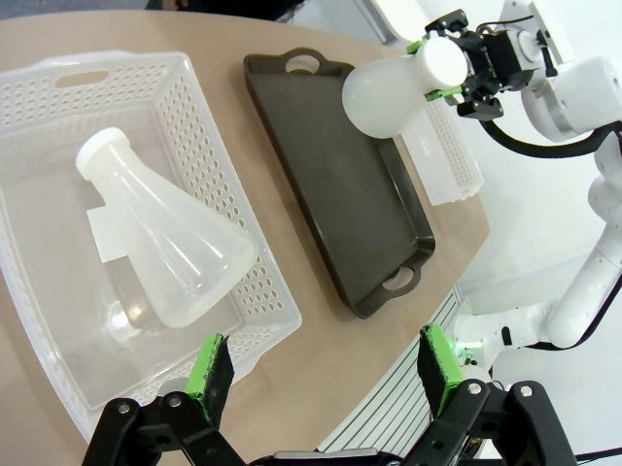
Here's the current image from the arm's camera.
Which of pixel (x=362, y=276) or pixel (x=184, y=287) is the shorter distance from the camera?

Pixel (x=184, y=287).

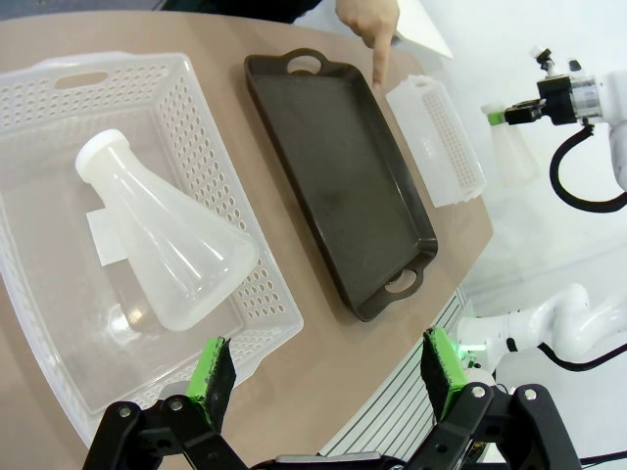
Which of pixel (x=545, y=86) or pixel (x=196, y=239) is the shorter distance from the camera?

Pixel (x=196, y=239).

